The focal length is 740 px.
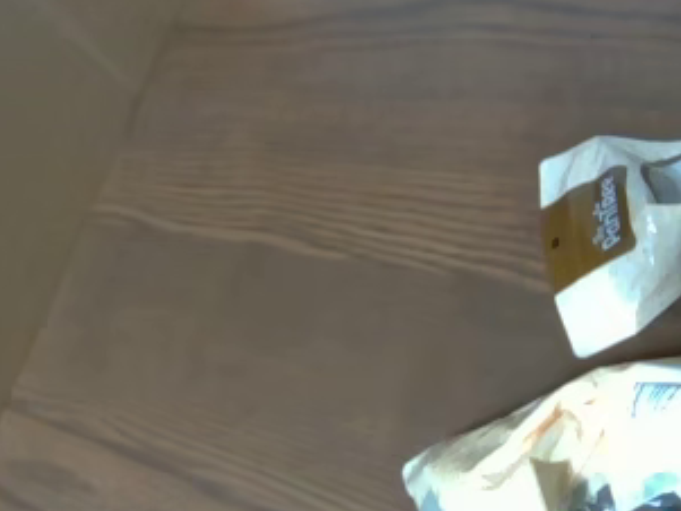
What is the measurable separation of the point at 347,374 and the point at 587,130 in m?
0.240

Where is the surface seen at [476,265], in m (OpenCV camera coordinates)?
(0.094, 0.008, 0.511)

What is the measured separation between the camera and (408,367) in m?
0.500

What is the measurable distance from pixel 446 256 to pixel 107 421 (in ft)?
1.004

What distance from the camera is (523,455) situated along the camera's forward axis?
1.251 ft

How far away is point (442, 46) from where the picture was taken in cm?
60.7

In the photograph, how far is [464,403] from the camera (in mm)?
472

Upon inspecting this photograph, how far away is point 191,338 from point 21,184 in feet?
0.689

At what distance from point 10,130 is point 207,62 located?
195mm

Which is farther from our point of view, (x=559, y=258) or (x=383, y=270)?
(x=383, y=270)

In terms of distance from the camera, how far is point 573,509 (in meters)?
0.400

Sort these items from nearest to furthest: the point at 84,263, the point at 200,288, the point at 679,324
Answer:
the point at 679,324 < the point at 200,288 < the point at 84,263

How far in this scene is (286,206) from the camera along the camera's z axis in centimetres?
60.6

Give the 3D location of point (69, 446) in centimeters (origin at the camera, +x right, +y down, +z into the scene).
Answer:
(-22.5, 15.9, 60.0)

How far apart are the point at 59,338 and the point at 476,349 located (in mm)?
381

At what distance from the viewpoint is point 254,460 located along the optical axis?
0.521 meters

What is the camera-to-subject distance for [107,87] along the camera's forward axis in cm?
71.3

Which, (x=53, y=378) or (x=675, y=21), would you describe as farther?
(x=53, y=378)

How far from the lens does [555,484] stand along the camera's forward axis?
15.14 inches

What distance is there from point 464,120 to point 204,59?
0.291 meters

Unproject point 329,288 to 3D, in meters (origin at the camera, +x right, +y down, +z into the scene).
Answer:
(-0.009, 0.025, 0.555)

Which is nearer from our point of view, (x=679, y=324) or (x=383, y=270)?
(x=679, y=324)

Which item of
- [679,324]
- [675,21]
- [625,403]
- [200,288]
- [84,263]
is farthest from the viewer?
[84,263]
